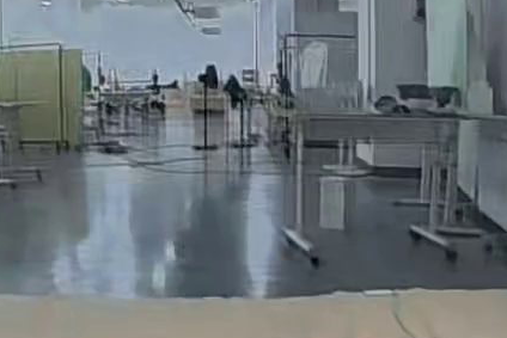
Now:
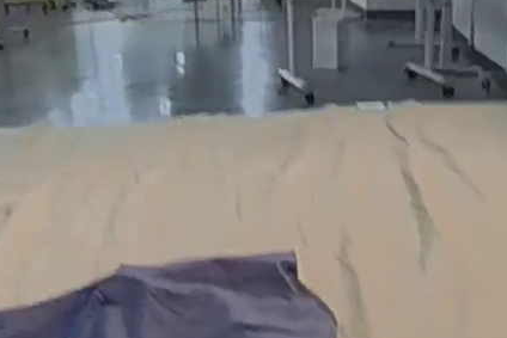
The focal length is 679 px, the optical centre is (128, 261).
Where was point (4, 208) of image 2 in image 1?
out of view
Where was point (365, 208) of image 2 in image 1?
out of view
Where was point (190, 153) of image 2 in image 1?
out of view
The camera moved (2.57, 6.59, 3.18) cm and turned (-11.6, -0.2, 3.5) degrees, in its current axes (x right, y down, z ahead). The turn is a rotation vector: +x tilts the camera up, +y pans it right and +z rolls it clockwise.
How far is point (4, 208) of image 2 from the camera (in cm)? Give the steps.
Match in image 1: out of view, so can't triangulate
Depth by eye ~ 82.6 cm
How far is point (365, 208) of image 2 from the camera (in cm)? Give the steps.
Match in image 1: out of view, so can't triangulate
Depth by eye ~ 73.7 cm
